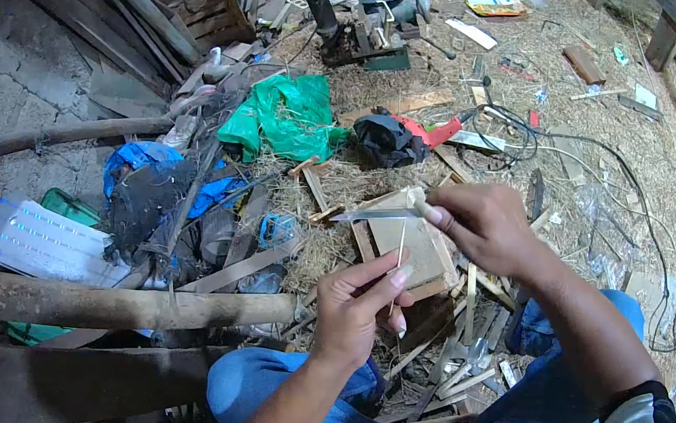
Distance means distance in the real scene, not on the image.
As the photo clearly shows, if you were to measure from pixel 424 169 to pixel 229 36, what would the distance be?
116.8cm

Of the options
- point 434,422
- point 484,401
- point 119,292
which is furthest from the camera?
point 484,401

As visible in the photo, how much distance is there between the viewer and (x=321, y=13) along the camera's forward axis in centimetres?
83.6

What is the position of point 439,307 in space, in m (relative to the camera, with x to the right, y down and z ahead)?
(0.275, 0.256, 0.780)

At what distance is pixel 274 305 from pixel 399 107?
0.718 meters

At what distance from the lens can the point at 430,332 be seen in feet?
2.549

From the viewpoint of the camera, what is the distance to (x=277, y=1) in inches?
54.80

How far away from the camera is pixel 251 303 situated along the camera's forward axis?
73.1cm

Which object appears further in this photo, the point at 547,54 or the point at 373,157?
the point at 547,54

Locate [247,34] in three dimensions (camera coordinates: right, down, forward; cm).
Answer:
(-43.4, -86.7, 129.2)

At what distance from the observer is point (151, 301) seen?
0.503 metres

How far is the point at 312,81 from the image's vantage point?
0.951 meters

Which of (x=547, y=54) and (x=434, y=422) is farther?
(x=547, y=54)

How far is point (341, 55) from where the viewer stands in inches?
39.60

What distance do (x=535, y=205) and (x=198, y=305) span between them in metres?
0.939

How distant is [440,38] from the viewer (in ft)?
3.529

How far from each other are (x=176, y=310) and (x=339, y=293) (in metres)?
0.435

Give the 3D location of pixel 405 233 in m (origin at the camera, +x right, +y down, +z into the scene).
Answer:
(0.140, 0.044, 0.639)

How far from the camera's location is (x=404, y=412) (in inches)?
27.16

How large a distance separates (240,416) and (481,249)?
14.94 inches

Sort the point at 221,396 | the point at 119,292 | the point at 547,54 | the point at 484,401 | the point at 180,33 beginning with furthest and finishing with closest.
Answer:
the point at 180,33
the point at 547,54
the point at 484,401
the point at 119,292
the point at 221,396

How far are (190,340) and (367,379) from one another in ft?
1.985

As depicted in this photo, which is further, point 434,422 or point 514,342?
point 514,342
